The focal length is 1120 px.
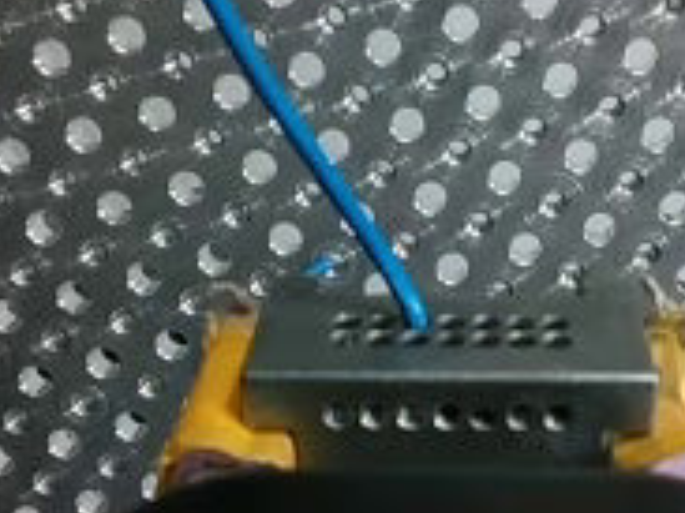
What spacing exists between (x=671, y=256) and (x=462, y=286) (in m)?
0.056

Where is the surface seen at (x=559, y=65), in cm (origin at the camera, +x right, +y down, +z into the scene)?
(5.4, -4.7, 27.4)

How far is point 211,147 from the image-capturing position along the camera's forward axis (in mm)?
292

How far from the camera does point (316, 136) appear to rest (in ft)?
0.941

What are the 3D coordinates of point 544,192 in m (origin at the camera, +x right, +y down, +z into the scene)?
(0.052, -0.016, 0.285)

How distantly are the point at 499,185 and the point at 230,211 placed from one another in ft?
0.232

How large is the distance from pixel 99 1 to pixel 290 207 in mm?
68

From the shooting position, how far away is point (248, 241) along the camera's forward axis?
0.980ft

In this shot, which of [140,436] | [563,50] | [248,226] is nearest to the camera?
[563,50]

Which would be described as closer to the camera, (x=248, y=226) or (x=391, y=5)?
(x=391, y=5)

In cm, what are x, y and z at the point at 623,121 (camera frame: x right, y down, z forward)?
(7.0, -3.4, 27.7)

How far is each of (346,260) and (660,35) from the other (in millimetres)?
98

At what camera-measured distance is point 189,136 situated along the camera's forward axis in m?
0.291

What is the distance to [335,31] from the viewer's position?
0.279 m

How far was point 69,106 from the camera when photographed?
29.3cm

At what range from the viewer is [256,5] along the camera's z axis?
0.915ft

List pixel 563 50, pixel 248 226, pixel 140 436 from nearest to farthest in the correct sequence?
pixel 563 50, pixel 248 226, pixel 140 436

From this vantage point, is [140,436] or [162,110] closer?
[162,110]

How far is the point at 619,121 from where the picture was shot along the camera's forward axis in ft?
0.908

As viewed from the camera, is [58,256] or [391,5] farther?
[58,256]

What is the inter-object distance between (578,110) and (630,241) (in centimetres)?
3.7

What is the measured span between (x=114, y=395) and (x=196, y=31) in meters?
0.104

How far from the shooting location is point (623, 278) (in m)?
0.290
